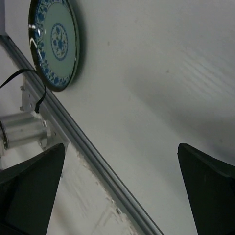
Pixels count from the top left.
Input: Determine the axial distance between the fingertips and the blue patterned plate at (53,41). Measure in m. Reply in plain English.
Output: Ignoring sideways offset, the blue patterned plate at (53,41) is ahead of the fingertips along the gripper's axis by 0.205 meters.
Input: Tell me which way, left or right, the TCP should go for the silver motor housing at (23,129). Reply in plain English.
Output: Relative to my fingers, the silver motor housing at (23,129) is on my left.
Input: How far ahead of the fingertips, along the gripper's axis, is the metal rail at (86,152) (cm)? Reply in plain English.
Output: The axial distance from the jaws to the metal rail at (86,152) is 8.7 centimeters.
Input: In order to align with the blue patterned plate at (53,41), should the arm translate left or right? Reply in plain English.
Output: From the hand's current position, the blue patterned plate at (53,41) is to the left.
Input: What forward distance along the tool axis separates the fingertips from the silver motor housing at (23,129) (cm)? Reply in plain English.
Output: The fingertips would come level with the silver motor housing at (23,129) after a forward move of 13.7 centimeters.
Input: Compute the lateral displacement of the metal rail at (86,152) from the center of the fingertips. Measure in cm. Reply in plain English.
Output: The left/right gap between the gripper fingers and the metal rail at (86,152) measures 5.6 centimeters left.
